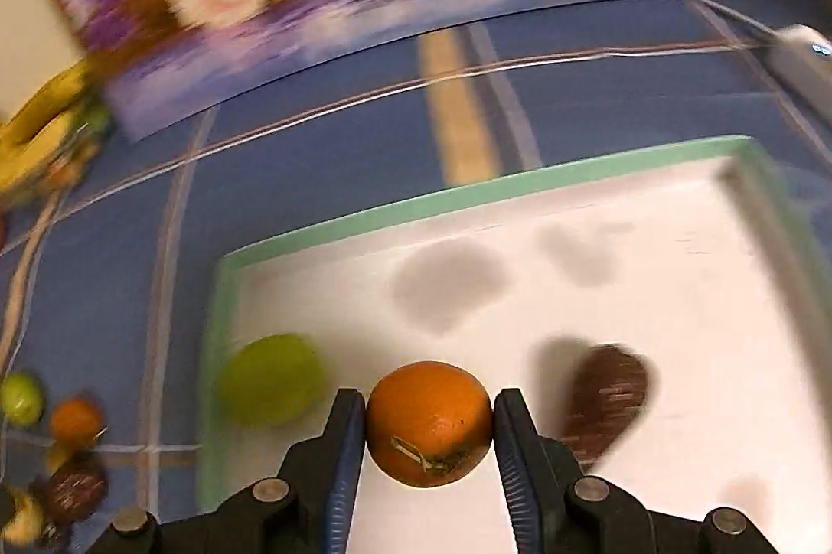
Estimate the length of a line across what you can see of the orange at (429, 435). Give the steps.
Real span ≈ 3.3 cm
Endpoints: (429, 361), (429, 487)
Span in pixels = 487 - 361 = 126 px
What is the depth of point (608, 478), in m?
0.169
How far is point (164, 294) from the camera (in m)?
0.274
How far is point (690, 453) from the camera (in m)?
0.164
